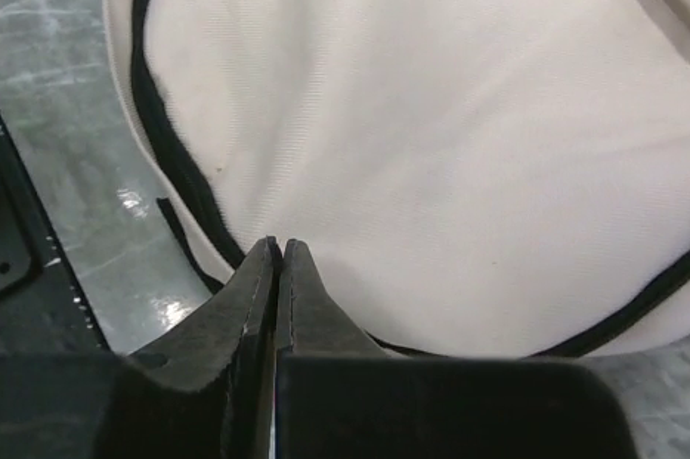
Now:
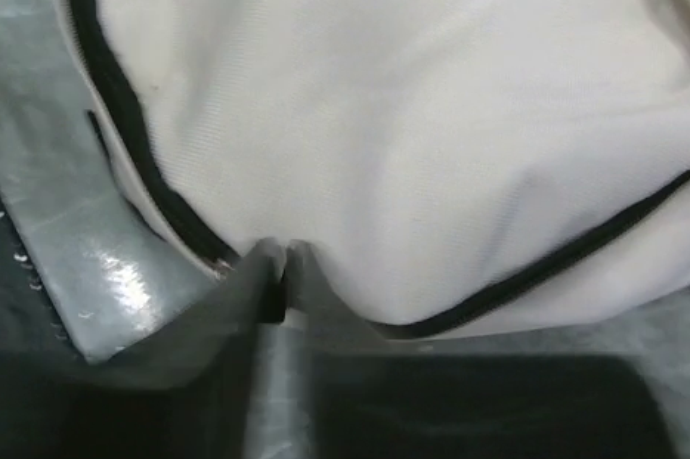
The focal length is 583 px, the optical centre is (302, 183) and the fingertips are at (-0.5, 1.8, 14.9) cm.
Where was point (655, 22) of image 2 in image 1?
[683, 59]
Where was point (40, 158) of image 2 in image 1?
[93, 209]
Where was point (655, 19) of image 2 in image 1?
[683, 56]
